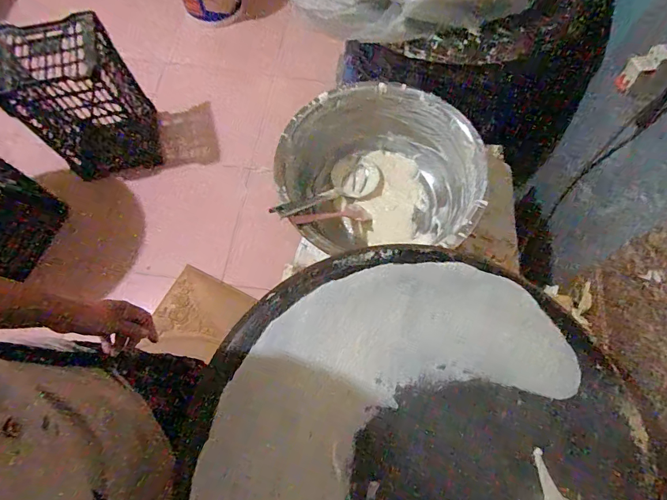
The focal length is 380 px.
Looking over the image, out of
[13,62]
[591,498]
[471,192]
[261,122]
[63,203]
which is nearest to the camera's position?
[591,498]

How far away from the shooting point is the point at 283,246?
1.70 m

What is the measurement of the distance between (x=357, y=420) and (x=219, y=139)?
1.54 metres

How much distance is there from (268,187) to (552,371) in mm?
1475

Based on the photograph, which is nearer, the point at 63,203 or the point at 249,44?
the point at 63,203

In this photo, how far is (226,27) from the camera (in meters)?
1.93

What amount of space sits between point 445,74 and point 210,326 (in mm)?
1043

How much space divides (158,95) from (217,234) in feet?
2.81

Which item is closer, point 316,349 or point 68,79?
point 316,349

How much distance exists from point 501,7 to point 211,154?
127.4 cm

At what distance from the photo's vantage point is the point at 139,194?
158.0cm

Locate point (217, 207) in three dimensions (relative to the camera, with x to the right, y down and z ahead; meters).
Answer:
(-0.499, -0.180, 1.700)

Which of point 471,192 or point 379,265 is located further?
point 471,192

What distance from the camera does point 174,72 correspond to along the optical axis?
6.500 feet

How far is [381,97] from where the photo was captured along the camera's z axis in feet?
2.89

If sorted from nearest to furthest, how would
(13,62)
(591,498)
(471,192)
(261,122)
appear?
1. (591,498)
2. (471,192)
3. (13,62)
4. (261,122)

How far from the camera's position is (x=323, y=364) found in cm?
46.7

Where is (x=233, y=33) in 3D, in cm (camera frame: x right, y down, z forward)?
(-47.1, -103.0, 190.7)

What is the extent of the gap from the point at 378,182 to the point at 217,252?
38.30 inches

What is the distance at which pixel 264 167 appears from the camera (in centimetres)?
177.9

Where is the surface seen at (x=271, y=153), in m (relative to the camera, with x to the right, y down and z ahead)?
(-0.282, -0.444, 1.819)

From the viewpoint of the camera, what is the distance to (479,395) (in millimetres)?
446

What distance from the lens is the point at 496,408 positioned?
0.44 meters
